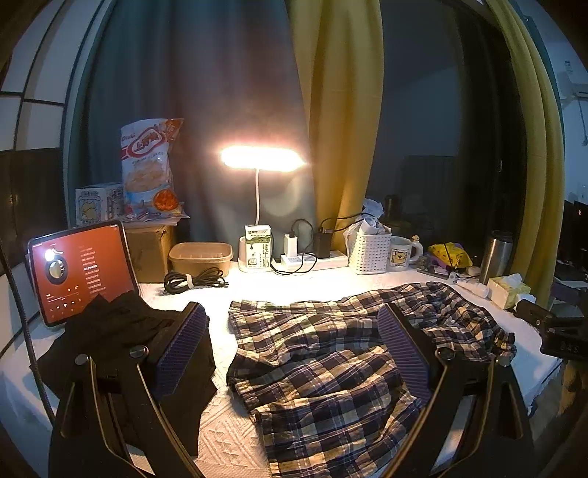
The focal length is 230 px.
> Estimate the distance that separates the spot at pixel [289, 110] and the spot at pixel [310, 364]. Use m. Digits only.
0.569
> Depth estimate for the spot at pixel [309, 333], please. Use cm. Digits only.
28.3
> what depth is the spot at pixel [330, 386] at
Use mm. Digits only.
215
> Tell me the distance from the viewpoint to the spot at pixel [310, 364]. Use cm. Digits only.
25.0
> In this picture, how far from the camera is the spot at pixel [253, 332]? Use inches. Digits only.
12.6
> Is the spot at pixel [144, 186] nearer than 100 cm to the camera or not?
yes
